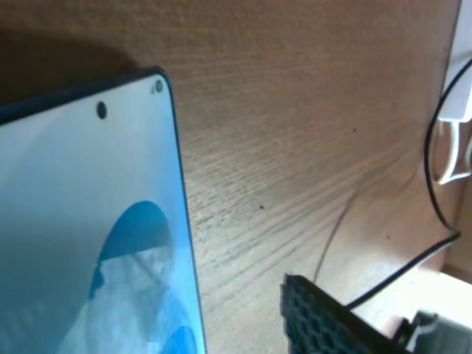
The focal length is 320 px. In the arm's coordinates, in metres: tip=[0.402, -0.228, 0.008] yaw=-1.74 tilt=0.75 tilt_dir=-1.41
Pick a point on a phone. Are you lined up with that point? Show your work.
Phone: pixel (38, 210)
Where the gripper would land if lowered vertically: (170, 275)
Offset right in the image ≈ -0.038 m
Offset up in the image ≈ 0.032 m
Image right, in the arm's axes = (cos(yaw), sin(yaw)) = (cos(-1.74), sin(-1.74)) = (-0.168, -0.986)
Image up, in the arm's axes = (-sin(yaw), cos(yaw)) = (0.986, -0.168)
Move = offset right · image right + offset up · image up = -0.038 · (-0.168, -0.986) + 0.032 · (0.986, -0.168) = (0.038, 0.032) m
Target = tip + move = (0.402, -0.228) + (0.038, 0.032) = (0.440, -0.196) m
Distance to move = √(0.038² + 0.032²) = 0.050 m
Lined up (within 0.02 m)? 0.050 ≥ 0.02, so no
